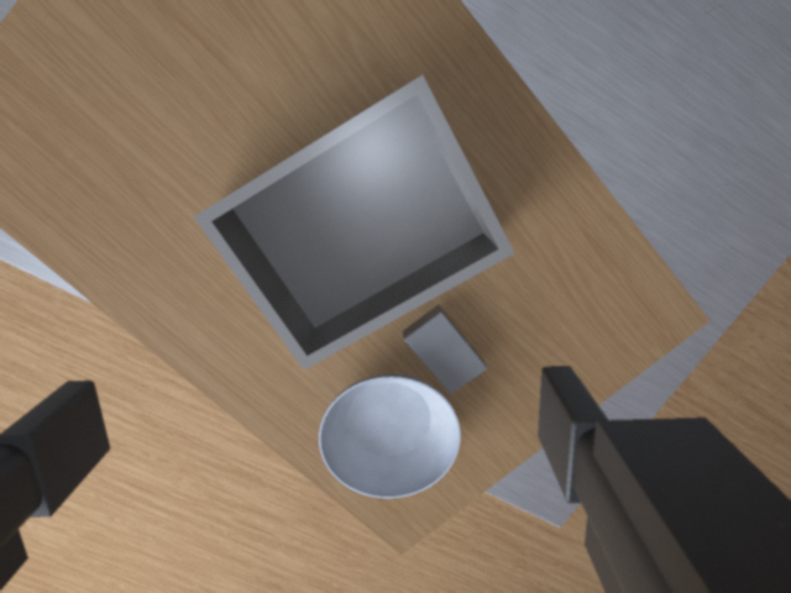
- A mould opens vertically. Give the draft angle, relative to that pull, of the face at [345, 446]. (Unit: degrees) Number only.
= 48
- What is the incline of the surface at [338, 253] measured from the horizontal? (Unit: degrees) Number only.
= 0
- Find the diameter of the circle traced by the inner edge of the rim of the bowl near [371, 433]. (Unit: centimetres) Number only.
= 10.3
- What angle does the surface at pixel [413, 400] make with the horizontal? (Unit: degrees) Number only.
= 0
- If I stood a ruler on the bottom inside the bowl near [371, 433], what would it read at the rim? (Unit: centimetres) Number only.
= 2.7
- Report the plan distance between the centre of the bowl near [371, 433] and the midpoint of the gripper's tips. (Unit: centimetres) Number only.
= 16.5
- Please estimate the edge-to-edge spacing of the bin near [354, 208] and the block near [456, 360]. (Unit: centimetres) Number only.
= 2.5
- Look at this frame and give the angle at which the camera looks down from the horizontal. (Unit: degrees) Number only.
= 71
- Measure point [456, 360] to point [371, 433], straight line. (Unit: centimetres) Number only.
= 9.5
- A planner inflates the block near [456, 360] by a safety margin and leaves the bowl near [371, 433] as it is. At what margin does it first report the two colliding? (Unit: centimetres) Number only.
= 0.6
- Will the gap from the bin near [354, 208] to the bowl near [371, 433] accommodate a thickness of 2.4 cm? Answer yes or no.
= yes
